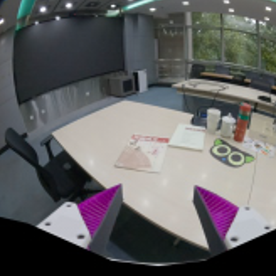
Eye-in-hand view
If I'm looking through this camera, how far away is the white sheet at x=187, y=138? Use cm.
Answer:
about 77.5 centimetres
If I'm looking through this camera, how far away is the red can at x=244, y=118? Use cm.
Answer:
about 62.3 centimetres
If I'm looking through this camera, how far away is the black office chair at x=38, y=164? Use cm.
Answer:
about 90.5 centimetres
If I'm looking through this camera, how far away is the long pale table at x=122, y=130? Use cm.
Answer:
about 96.1 centimetres
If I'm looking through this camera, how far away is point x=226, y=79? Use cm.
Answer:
about 318.6 centimetres
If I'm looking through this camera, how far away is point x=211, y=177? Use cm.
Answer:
about 53.0 centimetres
